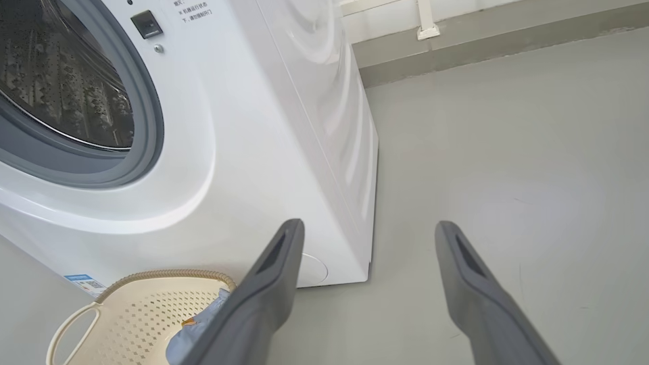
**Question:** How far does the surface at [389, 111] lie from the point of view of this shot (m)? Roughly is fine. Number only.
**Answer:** 0.93

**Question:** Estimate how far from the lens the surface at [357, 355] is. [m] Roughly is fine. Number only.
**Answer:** 0.47

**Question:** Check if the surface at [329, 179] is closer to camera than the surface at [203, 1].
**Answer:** no

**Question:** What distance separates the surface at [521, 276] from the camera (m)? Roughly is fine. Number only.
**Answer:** 0.46

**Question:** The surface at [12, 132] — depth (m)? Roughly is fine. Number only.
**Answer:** 0.49

